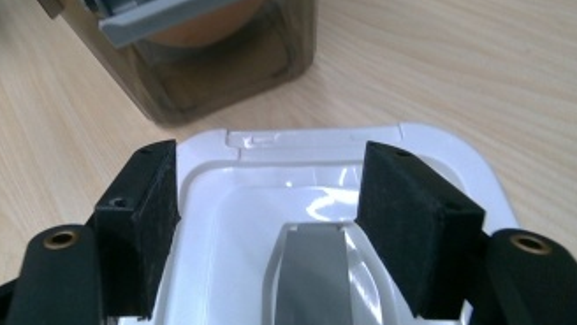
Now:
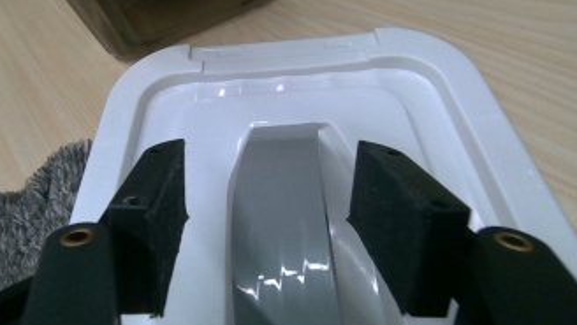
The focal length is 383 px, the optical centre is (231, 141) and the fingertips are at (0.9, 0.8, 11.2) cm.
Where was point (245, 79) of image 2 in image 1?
[278, 168]
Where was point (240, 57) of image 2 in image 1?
[273, 145]
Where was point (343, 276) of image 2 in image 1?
out of view
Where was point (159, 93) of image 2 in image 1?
[199, 177]
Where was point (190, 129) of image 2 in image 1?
[228, 216]
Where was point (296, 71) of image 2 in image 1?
[325, 162]
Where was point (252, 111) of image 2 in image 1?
[285, 205]
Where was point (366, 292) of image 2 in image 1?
out of view
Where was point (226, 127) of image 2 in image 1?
[261, 219]
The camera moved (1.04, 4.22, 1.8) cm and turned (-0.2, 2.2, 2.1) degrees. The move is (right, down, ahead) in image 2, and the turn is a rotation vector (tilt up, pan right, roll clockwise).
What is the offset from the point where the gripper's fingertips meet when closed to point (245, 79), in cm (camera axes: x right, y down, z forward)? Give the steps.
Match in image 1: (278, 168)
Lens distortion: small
Without the rotation = (278, 168) rotated by (0.2, -2.2, -2.1) degrees = (264, 165)
Parallax in y = 165 - 79 = 86 px
Pixels from centre = 165 - 141 = 24 px
Depth = (focal length · move down - pixels from centre · move ahead) / parallax = (383 · 4.22 - 24 · 1.8) / 86 = (1616.26 - 43.2) / 86 = 1573.06 / 86 = 18.3 cm
Right of the camera = (x - centre x) · depth / focal length = (245 - 231) · 18.3 / 383 = 0.7 cm
Down from the camera = (y - centre y) · depth / focal length = (79 - 141) · 18.3 / 383 = -3.0 cm
From the fingertips = (right, down, depth) - fingertips = (0.7, -3.0, 18.3) - (0.9, 0.8, 11.2) = (-0.2, -3.8, 7.1) cm
Between the fingers? no
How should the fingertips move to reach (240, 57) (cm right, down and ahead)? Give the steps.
Match in image 1: (273, 145)
Lens distortion: small
Without the rotation = (273, 145) rotated by (0.2, -2.2, -2.1) degrees = (258, 142)
Parallax in y = 142 - 57 = 85 px
Pixels from centre = 142 - 141 = 1 px
Depth = (focal length · move down - pixels from centre · move ahead) / parallax = (383 · 4.22 - 1 · 1.8) / 85 = (1616.26 - 1.8) / 85 = 1614.46 / 85 = 19.0 cm
Right of the camera = (x - centre x) · depth / focal length = (240 - 231) · 19.0 / 383 = 0.4 cm
Down from the camera = (y - centre y) · depth / focal length = (57 - 141) · 19.0 / 383 = -4.2 cm
From the fingertips = (right, down, depth) - fingertips = (0.4, -4.2, 19.0) - (0.9, 0.8, 11.2) = (-0.5, -5.0, 7.8) cm
Between the fingers? no
